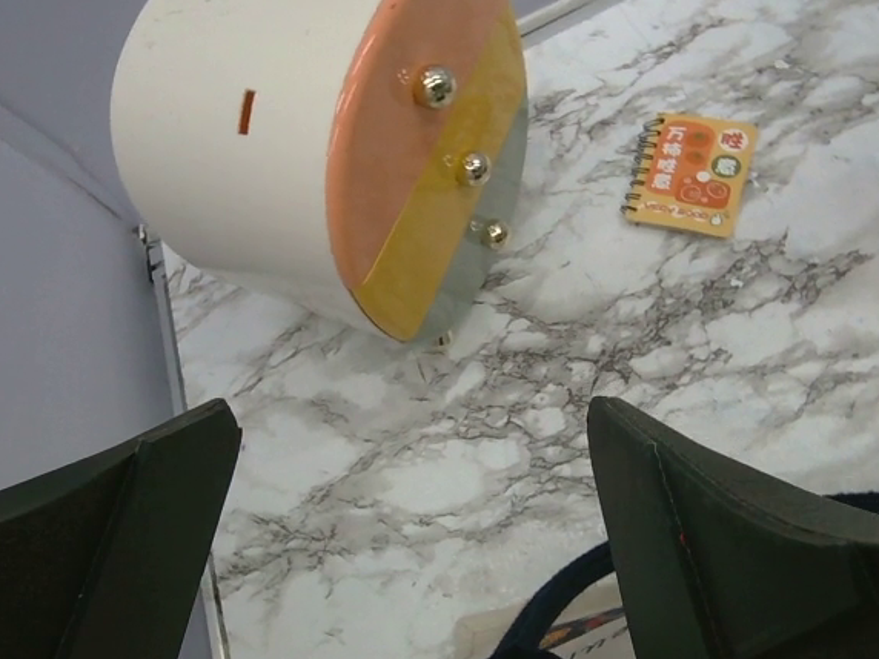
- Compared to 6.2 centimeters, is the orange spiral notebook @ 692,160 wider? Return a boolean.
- true
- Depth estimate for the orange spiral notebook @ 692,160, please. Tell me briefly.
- 47.7 centimeters.
